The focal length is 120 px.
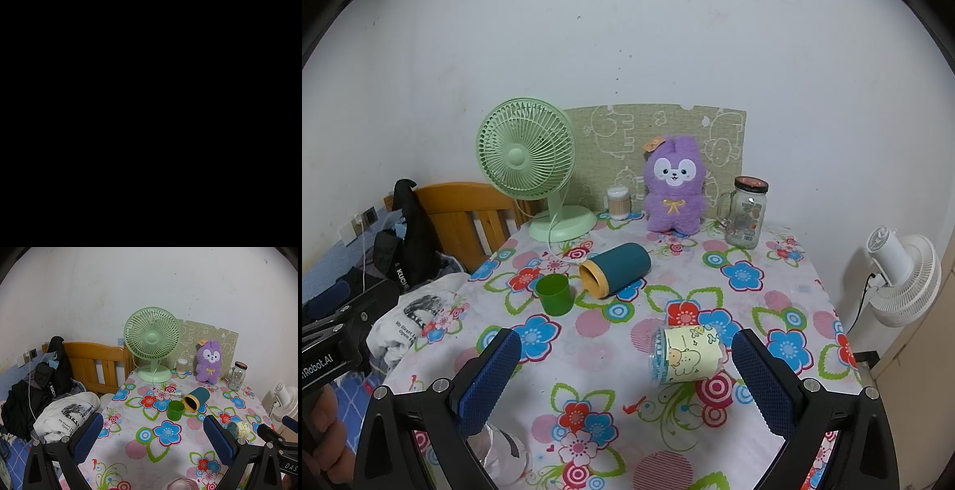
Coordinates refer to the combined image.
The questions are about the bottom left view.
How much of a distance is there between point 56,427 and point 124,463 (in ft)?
1.045

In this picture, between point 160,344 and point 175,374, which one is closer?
point 160,344

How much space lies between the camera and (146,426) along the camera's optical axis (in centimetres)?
32.3

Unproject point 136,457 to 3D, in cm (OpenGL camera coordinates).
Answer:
(-3.1, -21.1, -23.1)

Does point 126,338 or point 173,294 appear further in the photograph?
point 173,294

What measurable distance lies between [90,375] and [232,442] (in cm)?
89.3

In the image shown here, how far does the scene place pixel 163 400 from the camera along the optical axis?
0.439m

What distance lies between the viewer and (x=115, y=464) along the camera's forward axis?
20.8cm

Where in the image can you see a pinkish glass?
(182, 487)

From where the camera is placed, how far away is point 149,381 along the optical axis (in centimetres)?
55.3

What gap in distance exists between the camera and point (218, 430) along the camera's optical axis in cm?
7.4

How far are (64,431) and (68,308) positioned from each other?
800 mm

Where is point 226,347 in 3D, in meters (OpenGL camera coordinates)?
(0.431, 0.128, -0.567)

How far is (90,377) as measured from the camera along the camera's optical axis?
81.7 centimetres

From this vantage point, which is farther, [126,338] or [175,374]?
[175,374]

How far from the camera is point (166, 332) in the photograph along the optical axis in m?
0.417

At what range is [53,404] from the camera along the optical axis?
1.545 feet

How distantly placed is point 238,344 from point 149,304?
1.769ft
